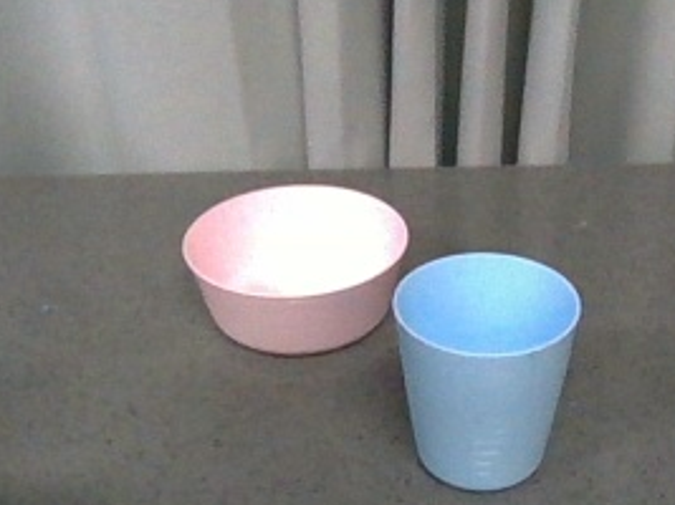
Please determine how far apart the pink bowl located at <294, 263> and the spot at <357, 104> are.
15.9 cm
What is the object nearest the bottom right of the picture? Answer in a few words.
A blue cup
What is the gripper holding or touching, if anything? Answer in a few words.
Nothing; no gripper is visible
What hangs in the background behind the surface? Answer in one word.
Curtains
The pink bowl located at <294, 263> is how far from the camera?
60.0 cm
